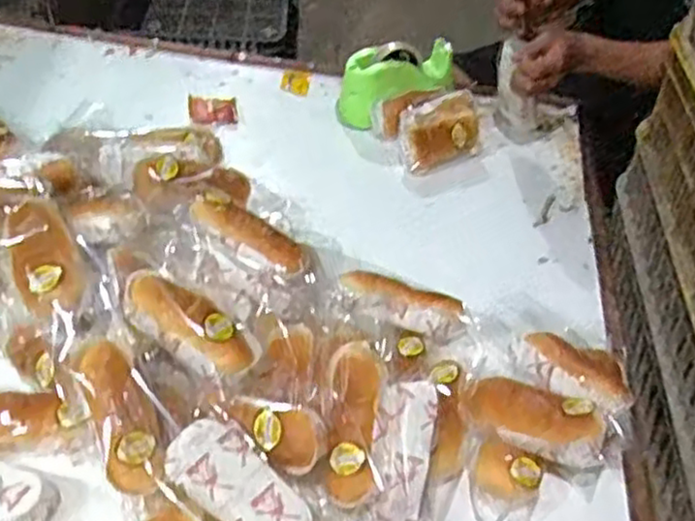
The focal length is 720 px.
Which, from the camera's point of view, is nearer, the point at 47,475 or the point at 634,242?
the point at 47,475

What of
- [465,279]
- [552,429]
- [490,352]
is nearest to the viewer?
[552,429]

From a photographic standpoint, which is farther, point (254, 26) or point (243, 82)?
point (254, 26)

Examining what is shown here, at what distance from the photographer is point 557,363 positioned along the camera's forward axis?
0.744 metres

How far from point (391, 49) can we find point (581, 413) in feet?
2.368

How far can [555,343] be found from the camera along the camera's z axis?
76.3cm

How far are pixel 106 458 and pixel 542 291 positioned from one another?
22.52 inches

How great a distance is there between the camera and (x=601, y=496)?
723 millimetres

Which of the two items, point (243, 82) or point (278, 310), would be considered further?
point (243, 82)

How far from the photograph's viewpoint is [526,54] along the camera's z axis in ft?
3.401

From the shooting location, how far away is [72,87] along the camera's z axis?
4.047ft

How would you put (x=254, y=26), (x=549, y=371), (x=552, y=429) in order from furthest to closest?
(x=254, y=26)
(x=549, y=371)
(x=552, y=429)

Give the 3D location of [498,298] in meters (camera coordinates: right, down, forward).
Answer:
(0.197, 0.050, 0.938)

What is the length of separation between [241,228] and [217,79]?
0.576 metres

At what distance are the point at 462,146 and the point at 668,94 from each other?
33.6 cm

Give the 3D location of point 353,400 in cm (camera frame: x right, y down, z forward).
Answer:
(0.5, 13.1, 67.3)

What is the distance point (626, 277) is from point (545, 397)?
0.280 meters

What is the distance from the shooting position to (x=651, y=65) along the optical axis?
3.640ft

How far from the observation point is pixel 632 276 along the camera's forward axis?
89.2 cm

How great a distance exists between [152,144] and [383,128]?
39.7cm

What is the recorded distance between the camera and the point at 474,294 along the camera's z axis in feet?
3.180

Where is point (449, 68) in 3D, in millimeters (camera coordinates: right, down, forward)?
(175, -330, 1237)

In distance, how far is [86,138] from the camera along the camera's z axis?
0.966 m
